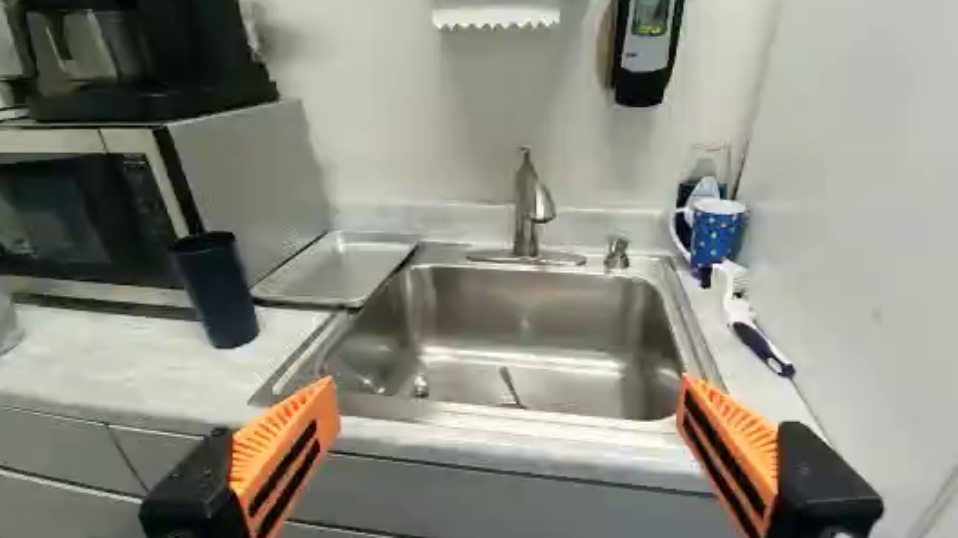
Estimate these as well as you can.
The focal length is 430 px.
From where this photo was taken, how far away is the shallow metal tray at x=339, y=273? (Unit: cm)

Roughly 89.0 centimetres.

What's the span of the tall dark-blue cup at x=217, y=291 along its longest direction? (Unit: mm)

183 millimetres end to end.

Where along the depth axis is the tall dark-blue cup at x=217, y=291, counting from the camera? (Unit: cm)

About 61.7 centimetres from the camera.

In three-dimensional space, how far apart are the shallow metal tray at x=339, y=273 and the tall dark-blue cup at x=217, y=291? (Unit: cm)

I get 28.4 centimetres.

